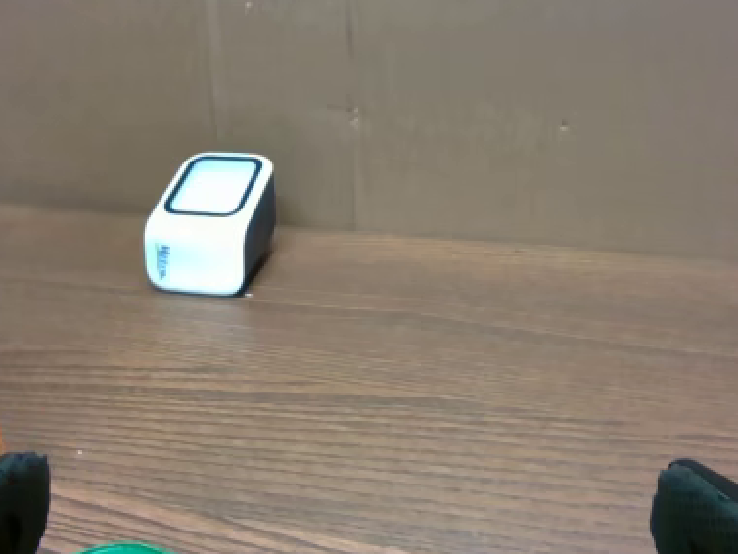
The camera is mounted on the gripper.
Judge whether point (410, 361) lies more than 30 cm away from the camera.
Yes

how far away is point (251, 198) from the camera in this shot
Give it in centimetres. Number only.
53.9

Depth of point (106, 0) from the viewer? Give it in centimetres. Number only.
61.4

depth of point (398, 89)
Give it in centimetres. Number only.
58.6

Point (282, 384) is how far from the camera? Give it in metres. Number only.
0.426

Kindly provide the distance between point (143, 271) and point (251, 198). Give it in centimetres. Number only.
13.1

